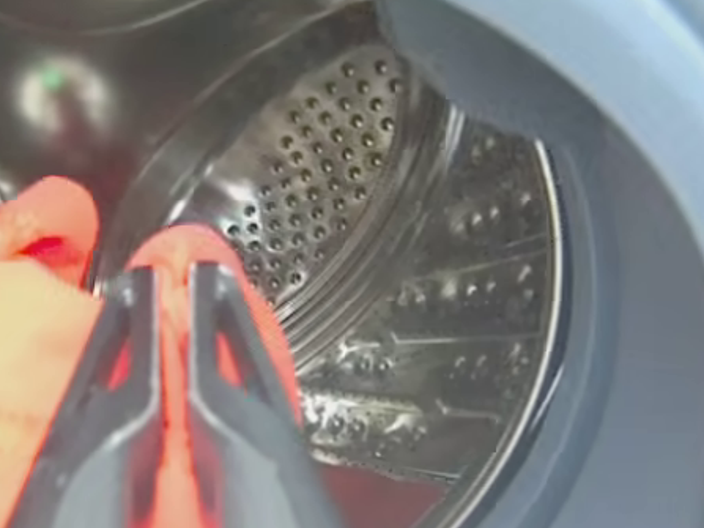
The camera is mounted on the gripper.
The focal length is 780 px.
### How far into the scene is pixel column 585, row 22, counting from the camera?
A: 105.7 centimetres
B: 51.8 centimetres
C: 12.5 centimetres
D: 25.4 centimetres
C

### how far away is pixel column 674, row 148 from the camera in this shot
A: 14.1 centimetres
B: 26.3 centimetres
A

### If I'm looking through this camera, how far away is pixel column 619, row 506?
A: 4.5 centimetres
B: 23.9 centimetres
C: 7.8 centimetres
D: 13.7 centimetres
B

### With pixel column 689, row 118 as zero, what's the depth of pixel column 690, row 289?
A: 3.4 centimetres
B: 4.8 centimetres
B

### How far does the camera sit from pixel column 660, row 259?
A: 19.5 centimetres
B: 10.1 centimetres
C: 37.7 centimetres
A

